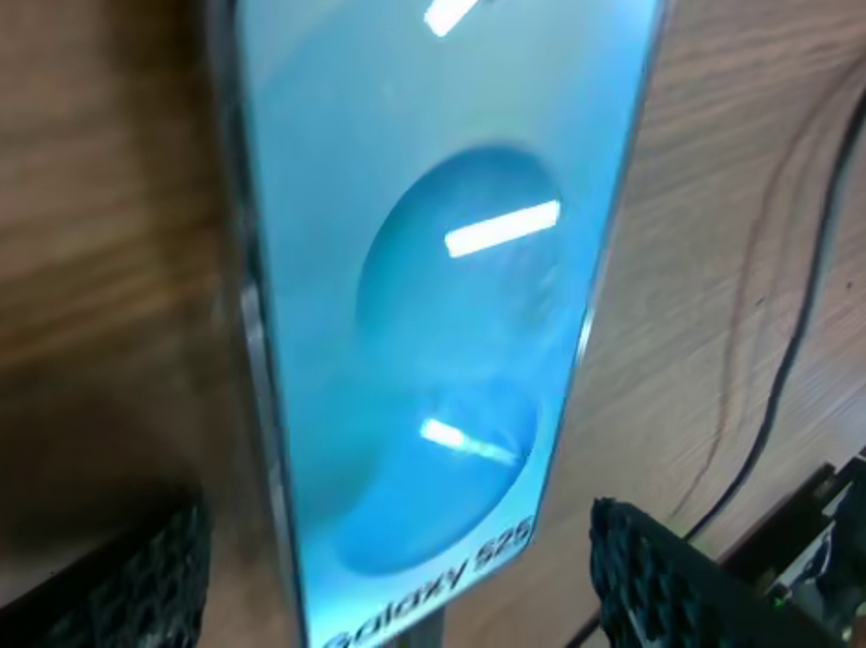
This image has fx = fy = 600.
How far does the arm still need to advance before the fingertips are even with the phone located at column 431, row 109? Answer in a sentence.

Counting only the direction the gripper points, the phone located at column 431, row 109 is ahead of the jaw tips by 8 mm.

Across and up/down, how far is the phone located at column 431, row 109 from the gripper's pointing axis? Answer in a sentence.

In gripper coordinates, pointing the fingers straight at the phone located at column 431, row 109 calls for a shift of 4 mm to the right and 63 mm up.

